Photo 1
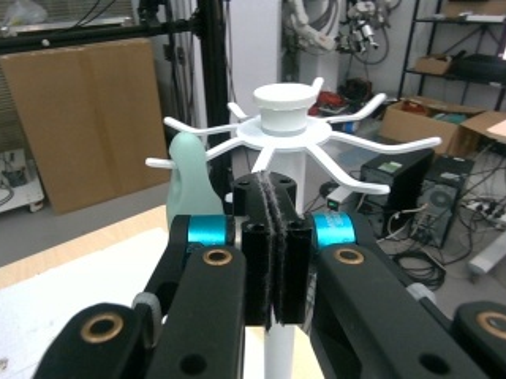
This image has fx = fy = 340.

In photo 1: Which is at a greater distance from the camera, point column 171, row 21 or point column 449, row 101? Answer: point column 449, row 101
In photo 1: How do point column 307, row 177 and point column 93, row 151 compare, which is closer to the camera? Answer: point column 93, row 151
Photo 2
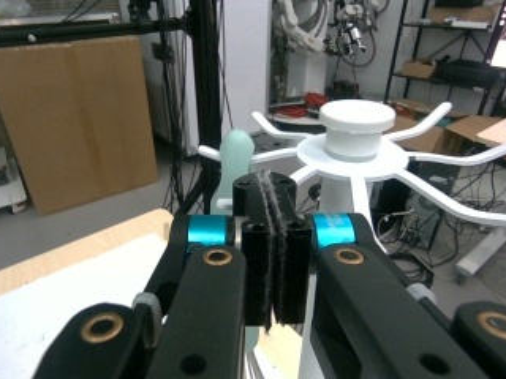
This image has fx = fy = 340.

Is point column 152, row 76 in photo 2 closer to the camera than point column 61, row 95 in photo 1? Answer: no
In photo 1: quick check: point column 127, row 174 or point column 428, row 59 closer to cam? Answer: point column 127, row 174
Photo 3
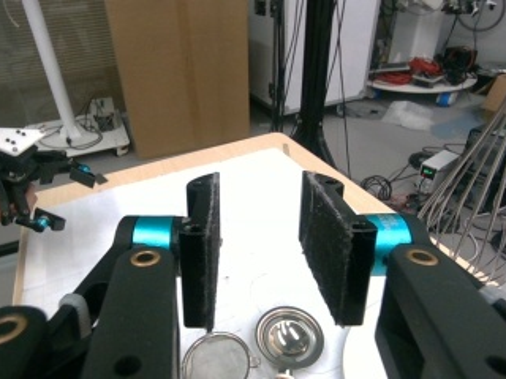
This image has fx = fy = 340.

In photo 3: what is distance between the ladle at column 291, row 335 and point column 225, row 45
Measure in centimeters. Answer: 184
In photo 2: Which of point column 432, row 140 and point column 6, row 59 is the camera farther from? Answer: point column 432, row 140
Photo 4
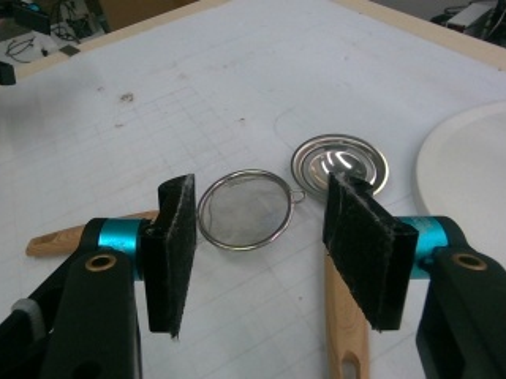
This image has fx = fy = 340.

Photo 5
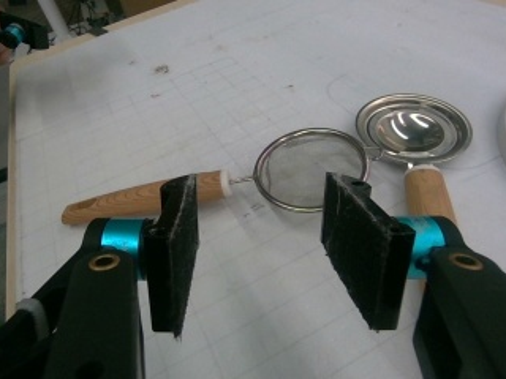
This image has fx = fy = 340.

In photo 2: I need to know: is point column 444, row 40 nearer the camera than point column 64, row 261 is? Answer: no
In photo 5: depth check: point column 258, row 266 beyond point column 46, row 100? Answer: no
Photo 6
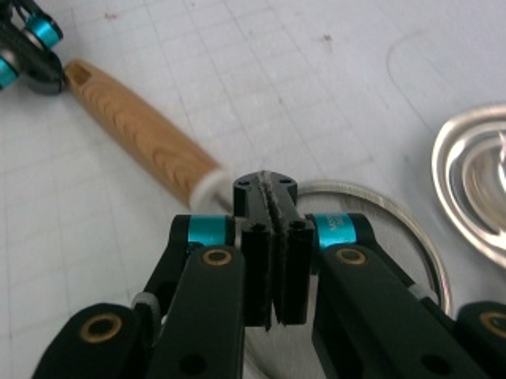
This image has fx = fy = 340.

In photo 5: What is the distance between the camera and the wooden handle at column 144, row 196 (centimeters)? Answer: 22
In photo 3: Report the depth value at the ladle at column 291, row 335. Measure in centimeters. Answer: 37
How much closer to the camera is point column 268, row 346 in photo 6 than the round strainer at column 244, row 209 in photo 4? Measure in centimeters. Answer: 15
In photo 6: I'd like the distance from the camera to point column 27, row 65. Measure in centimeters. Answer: 16
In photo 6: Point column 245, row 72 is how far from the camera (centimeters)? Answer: 19
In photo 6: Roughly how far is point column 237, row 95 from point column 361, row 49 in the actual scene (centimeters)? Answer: 7
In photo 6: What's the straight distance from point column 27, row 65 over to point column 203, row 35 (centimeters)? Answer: 10
